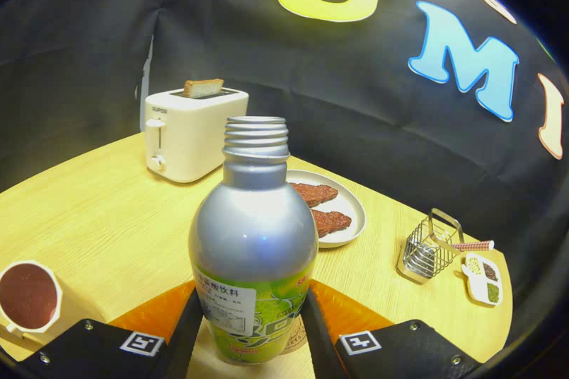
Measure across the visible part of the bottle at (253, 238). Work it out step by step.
True span ≈ 5.8 cm
Edges: (190, 252), (316, 225)
Apparent span = √((316 − 190)² + (252 − 225)²) = 129 px
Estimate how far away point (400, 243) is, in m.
0.354
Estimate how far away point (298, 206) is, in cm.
9.8
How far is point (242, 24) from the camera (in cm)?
50.9
